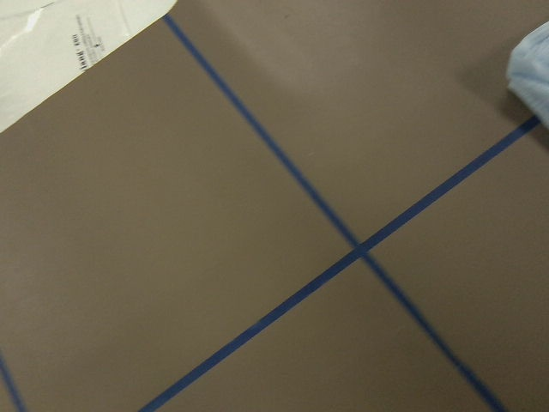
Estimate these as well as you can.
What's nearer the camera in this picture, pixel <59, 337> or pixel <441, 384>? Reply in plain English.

Pixel <441, 384> is nearer the lens.

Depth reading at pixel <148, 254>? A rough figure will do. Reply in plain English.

Depth: 43 centimeters.

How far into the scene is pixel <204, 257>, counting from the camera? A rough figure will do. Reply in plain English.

Approximately 42 centimeters.

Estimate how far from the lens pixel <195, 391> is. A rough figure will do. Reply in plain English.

It's about 39 centimeters away.

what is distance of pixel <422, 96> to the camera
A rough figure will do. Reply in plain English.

43 centimeters from the camera.

